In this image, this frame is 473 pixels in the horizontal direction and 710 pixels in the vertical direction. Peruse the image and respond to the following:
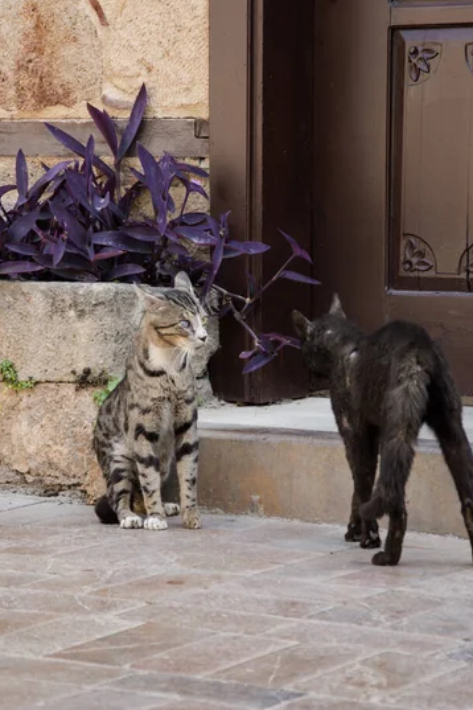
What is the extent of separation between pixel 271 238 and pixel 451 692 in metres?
4.89

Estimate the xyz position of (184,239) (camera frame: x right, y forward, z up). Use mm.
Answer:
(-214, 10972, 471)

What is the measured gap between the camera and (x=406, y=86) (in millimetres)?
10921

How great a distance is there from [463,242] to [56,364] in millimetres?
1735

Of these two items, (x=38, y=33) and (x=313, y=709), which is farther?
(x=38, y=33)

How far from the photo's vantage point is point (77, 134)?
11.4 metres

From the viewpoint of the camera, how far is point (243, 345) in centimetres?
1097

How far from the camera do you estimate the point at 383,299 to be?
11117 mm

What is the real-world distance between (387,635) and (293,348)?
4232 millimetres

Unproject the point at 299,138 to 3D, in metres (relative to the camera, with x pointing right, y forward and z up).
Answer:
(0.26, 11.11, 0.90)

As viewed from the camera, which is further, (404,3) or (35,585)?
(404,3)

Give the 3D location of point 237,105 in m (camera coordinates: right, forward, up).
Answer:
(0.00, 10.79, 1.01)

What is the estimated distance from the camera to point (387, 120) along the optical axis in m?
11.0

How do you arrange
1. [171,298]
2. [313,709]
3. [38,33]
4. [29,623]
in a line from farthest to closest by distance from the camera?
[38,33]
[171,298]
[29,623]
[313,709]

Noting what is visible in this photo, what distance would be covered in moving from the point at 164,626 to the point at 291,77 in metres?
4.18

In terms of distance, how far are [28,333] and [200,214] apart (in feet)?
2.90

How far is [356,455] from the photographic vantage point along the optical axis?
8899 millimetres

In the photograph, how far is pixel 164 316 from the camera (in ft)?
31.6

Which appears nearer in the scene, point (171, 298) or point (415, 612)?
point (415, 612)

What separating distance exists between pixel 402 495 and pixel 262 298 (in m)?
2.85

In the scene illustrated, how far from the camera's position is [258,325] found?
10.9 m

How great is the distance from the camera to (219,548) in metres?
9.07

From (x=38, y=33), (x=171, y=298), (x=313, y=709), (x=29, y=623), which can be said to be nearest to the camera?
(x=313, y=709)
